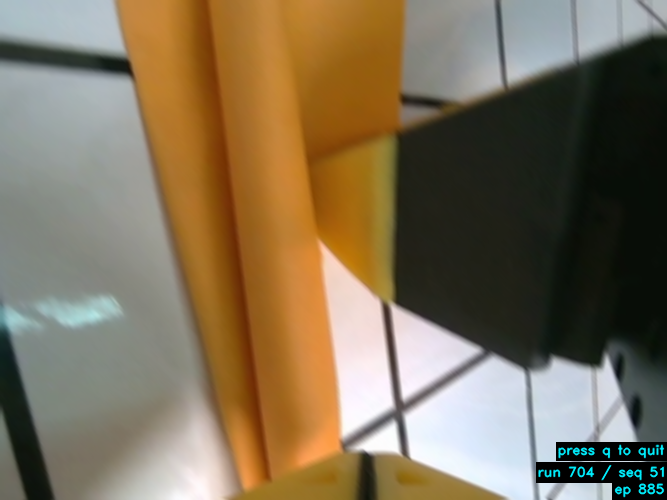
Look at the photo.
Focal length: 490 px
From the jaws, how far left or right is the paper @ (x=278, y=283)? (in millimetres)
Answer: left by 19 millimetres
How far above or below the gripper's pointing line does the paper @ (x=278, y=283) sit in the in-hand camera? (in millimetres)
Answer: up by 29 millimetres
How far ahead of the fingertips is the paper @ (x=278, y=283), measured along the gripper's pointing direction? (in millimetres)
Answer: 26 millimetres
